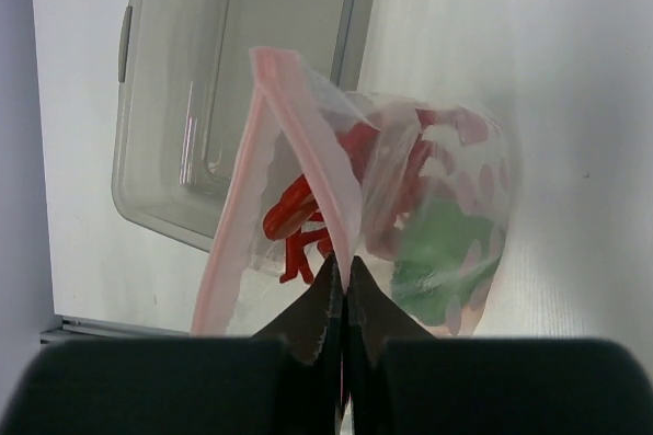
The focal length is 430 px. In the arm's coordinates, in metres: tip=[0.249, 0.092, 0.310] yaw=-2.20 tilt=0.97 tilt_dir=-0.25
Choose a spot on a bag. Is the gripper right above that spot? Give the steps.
Bag: at (422, 217)
Spot straight below the gripper: (495, 227)
Gap right in the picture ≈ -0.052 m
Gap up in the picture ≈ 0.010 m
Picture right, in the arm's axes = (cos(yaw), sin(yaw)) = (cos(-2.20), sin(-2.20)) = (-0.589, -0.808)
Picture up, in the arm's axes = (-sin(yaw), cos(yaw)) = (0.808, -0.589)
Move = gap right × picture right + gap up × picture up = -0.052 × (-0.589, -0.808) + 0.010 × (0.808, -0.589) = (0.039, 0.036) m
New position = tip + move = (0.249, 0.092) + (0.039, 0.036) = (0.288, 0.128) m
Length of the move = √(0.039² + 0.036²) = 0.053 m
Lined up (within 0.02 m)? 0.053 ≥ 0.02, so no
